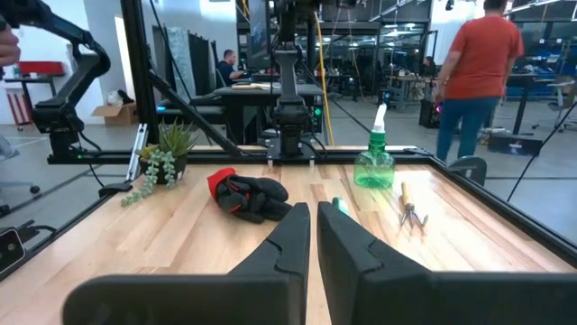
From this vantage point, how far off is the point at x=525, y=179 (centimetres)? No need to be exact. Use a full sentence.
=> The z-distance from the camera to the point at x=525, y=179 is 294 centimetres.
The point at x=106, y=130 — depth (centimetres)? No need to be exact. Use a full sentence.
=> The distance from the camera to the point at x=106, y=130 is 503 centimetres.
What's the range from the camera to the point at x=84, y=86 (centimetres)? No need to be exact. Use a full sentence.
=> The z-distance from the camera to the point at x=84, y=86 is 74 centimetres.
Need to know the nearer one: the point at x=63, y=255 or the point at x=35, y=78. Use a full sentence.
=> Comparing how far the point at x=63, y=255 and the point at x=35, y=78 are from the camera, the nearer is the point at x=63, y=255.
